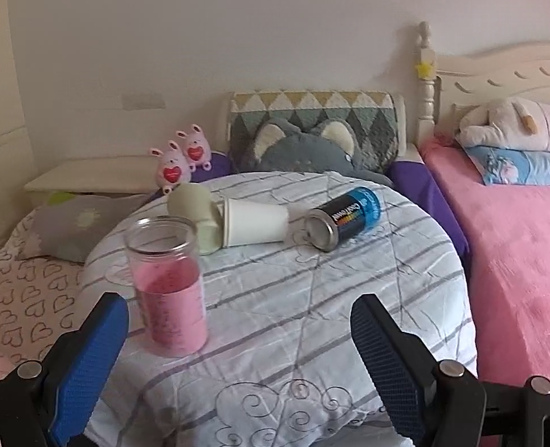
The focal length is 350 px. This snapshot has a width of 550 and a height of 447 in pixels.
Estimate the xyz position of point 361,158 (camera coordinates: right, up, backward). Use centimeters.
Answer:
(31.6, 23.2, -123.6)

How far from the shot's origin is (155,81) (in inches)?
60.56

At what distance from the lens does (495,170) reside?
1.024 metres

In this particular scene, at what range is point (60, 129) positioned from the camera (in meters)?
1.766

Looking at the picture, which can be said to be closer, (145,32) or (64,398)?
(64,398)

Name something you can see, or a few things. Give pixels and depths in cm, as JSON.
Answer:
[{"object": "blue can", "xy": [344, 217], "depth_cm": 47.9}, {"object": "white paper cup", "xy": [253, 222], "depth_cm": 49.1}]

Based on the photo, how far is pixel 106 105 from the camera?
164.6 centimetres

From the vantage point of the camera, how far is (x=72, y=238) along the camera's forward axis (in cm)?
120.8

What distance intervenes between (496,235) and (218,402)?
30.82 inches

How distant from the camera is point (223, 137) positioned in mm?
1378

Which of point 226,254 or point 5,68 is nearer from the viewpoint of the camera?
point 226,254

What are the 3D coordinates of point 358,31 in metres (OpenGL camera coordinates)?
(0.361, 0.775, -1.262)

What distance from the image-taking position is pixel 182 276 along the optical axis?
11.68 inches

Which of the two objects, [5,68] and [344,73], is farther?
[5,68]

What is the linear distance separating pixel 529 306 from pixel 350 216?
1.452ft

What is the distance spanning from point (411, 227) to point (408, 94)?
1.034m

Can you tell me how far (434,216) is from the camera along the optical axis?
0.866 m

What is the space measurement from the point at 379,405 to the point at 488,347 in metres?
0.453
